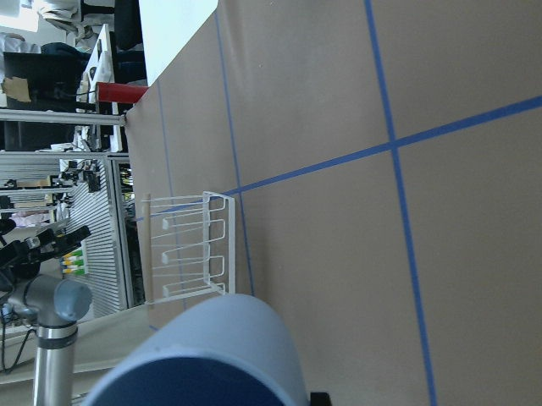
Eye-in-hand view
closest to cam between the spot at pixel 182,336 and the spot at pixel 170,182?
the spot at pixel 182,336
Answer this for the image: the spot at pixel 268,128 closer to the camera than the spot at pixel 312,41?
no
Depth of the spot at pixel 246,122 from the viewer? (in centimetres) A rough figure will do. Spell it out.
seventy-eight centimetres
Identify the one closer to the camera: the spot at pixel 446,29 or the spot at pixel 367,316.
the spot at pixel 446,29
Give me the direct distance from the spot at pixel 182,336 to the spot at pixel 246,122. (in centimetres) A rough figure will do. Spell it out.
sixty-seven centimetres
